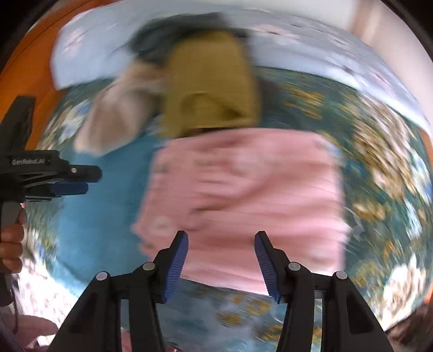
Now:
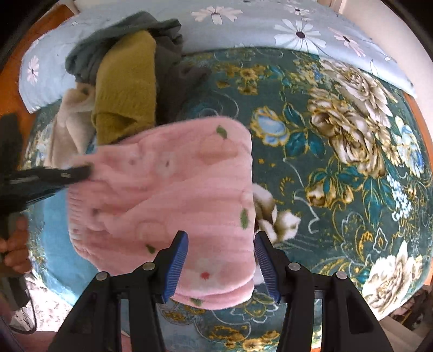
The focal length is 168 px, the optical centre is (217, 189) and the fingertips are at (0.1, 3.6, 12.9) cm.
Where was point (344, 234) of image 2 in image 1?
[377, 243]
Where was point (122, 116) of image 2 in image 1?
[227, 107]
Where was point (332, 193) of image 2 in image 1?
[371, 209]
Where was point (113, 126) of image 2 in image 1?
[217, 114]
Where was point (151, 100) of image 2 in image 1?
[258, 99]
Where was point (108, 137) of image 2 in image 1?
[206, 124]
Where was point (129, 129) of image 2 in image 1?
[236, 123]
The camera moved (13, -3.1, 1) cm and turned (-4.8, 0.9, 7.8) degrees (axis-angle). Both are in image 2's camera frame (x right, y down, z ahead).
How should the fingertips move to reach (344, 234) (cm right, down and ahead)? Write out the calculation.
In image 1: (377, 243)
Lens distortion: too large to triangulate
Depth by eye ≈ 22.7 cm
Right of the camera ≈ 22.7 cm
Down from the camera ≈ 8.1 cm
From the fingertips = (right, down, depth) − fingertips = (22.7, 8.1, 22.7) − (0.1, 3.6, 12.9) = (22.6, 4.5, 9.8) cm
Would closing now pinch that exact spot? no
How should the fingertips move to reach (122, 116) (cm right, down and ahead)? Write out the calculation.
In image 1: (227, 107)
Lens distortion: too large to triangulate
Depth by eye ≈ 20.6 cm
Right of the camera ≈ -14.3 cm
Down from the camera ≈ -10.9 cm
From the fingertips = (right, down, depth) − fingertips = (-14.3, -10.9, 20.6) − (0.1, 3.6, 12.9) = (-14.4, -14.5, 7.7) cm
Would closing now pinch that exact spot? no
